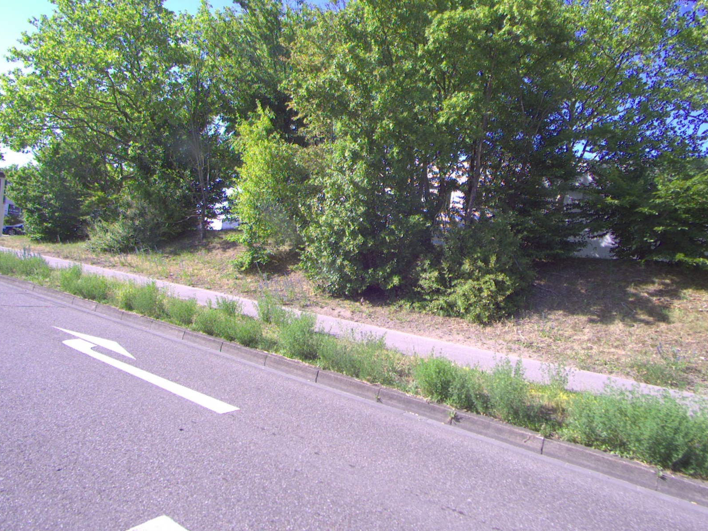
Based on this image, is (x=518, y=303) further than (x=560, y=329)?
Yes

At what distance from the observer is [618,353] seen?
834cm

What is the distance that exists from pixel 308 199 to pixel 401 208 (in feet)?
13.8

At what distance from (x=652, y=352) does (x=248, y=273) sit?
39.9 ft

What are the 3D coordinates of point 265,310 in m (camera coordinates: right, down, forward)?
(-1.85, 0.92, 9.24)

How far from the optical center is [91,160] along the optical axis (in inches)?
1000

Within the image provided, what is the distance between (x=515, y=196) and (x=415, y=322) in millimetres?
5537

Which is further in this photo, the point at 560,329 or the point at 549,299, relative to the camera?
the point at 549,299

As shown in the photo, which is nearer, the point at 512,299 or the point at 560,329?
the point at 560,329

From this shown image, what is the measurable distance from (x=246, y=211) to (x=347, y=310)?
214 inches

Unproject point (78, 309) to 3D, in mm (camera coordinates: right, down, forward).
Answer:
(-5846, 907, 9595)

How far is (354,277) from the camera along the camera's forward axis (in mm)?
11694

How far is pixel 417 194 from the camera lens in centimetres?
1392

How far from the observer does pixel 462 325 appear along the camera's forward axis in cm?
1023

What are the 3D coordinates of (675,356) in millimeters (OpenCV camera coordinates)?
(5854, 1601, 7616)

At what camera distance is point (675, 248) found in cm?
1095

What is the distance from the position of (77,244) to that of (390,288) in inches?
732

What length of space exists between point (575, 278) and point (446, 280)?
12.1ft

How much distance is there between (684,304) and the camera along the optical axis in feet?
32.0

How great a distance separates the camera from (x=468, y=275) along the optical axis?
1074 cm

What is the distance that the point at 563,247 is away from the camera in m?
12.3

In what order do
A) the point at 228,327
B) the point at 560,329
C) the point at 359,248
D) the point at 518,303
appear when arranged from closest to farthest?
1. the point at 228,327
2. the point at 560,329
3. the point at 518,303
4. the point at 359,248

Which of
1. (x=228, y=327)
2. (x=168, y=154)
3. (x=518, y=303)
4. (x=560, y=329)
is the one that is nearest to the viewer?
(x=228, y=327)
